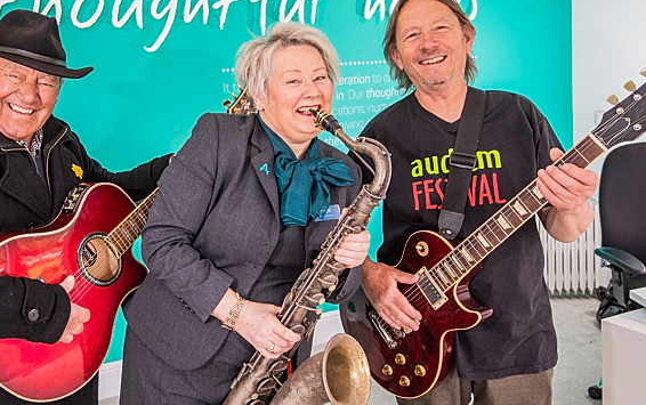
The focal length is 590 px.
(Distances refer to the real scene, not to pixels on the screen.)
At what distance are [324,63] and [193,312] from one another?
0.82 m

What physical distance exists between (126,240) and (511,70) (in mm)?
3899

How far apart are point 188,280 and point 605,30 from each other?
4585 mm

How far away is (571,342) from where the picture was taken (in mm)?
4227

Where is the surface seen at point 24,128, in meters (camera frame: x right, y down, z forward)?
(-0.86, -0.21, 1.64)

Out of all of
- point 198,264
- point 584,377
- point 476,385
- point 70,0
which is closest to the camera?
point 198,264

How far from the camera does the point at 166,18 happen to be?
321 cm

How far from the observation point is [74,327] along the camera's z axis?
1.64m

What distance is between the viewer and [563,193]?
5.98 feet

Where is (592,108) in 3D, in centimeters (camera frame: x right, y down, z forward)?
(229, -80, 506)

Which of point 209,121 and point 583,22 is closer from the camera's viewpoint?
point 209,121

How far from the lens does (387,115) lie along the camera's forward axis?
2187 mm

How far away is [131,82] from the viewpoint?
3.17 meters

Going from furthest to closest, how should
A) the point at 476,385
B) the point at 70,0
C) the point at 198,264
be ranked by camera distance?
the point at 70,0
the point at 476,385
the point at 198,264

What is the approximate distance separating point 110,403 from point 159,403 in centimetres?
198

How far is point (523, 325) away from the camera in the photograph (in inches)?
78.6

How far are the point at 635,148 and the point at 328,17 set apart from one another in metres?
2.03

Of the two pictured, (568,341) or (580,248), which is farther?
(580,248)

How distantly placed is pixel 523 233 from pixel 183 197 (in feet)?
3.84

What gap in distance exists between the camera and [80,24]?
2946 millimetres

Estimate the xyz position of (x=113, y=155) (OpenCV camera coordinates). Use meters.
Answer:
(-1.15, -0.26, 3.18)

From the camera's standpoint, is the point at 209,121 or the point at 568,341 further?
the point at 568,341

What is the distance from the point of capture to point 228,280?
158 cm
